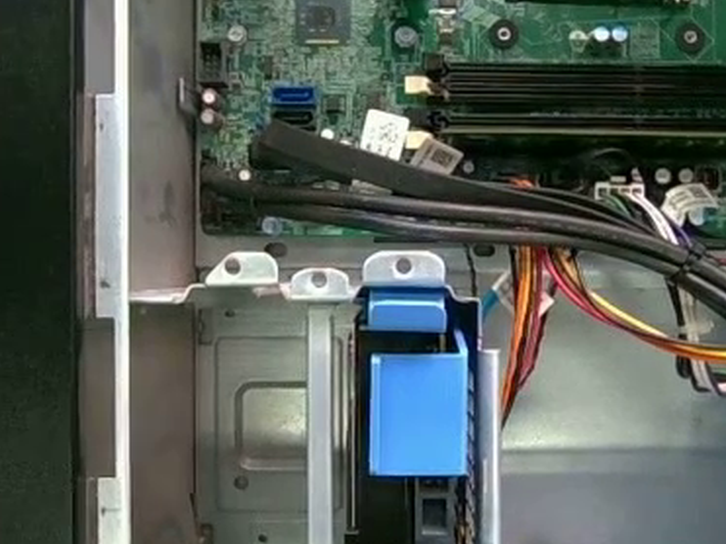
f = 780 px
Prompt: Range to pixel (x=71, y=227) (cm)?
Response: 15.0 centimetres, roughly.

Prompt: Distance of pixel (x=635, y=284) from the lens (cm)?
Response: Its depth is about 32.2 centimetres.

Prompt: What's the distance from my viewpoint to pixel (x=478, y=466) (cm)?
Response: Approximately 17.5 centimetres.

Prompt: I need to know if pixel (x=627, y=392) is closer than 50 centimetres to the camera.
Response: Yes.

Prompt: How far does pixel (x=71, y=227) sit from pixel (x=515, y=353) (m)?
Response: It comes to 0.149 metres.

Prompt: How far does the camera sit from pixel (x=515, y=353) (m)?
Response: Maybe 0.250 metres.

